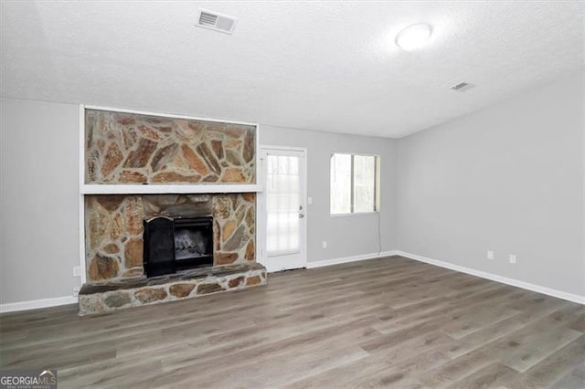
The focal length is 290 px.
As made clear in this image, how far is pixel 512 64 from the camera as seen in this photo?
3375 mm

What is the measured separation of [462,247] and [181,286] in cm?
448

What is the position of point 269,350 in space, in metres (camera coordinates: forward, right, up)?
(2.54, -0.20, -1.35)

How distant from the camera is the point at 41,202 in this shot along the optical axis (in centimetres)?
345

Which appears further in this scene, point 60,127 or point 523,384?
point 60,127

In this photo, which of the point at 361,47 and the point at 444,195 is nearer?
the point at 361,47

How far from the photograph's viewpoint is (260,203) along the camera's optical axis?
188 inches

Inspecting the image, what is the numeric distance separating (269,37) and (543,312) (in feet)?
13.6

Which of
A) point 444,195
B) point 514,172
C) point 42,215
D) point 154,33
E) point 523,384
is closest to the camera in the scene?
point 523,384

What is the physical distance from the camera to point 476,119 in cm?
475

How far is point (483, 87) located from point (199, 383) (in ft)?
15.2

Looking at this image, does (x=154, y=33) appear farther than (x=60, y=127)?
No

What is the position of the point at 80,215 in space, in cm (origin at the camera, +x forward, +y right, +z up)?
(361, -261, -27)

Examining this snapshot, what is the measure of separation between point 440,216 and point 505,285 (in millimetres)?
1475

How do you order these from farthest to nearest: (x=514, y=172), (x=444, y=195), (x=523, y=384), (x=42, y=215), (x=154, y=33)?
(x=444, y=195) > (x=514, y=172) > (x=42, y=215) > (x=154, y=33) > (x=523, y=384)

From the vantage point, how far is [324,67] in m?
3.17

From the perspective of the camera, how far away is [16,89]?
316 cm

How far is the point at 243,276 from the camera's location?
13.5ft

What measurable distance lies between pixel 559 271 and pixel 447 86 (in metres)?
2.83

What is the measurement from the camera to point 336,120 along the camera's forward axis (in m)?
4.78

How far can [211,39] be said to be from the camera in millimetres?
2609

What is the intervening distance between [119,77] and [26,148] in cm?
146

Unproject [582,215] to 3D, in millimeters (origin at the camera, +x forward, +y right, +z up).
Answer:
(3611, 3585, -265)
